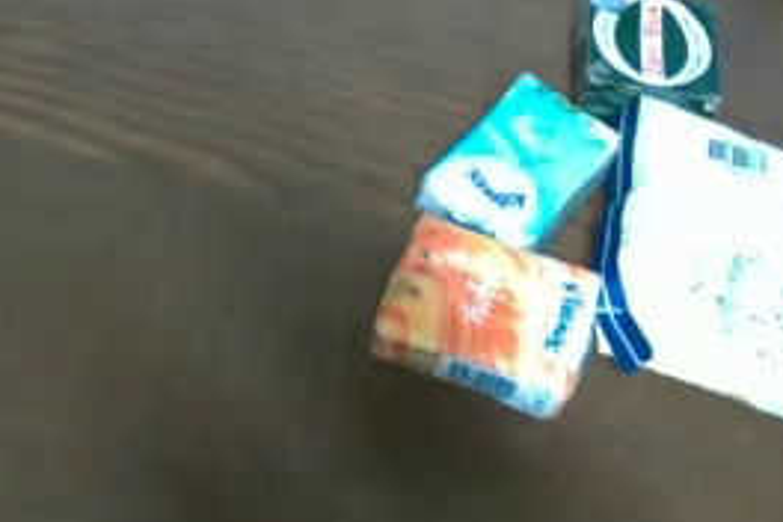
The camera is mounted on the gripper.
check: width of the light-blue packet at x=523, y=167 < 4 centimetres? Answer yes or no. No.
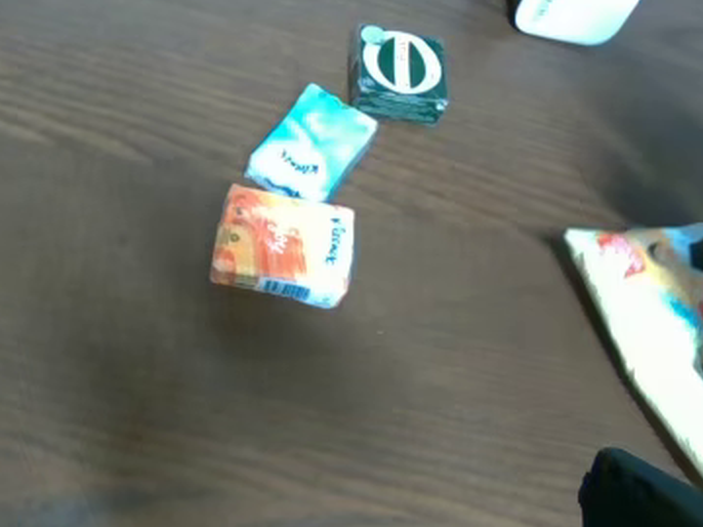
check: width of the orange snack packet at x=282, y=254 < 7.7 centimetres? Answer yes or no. Yes.
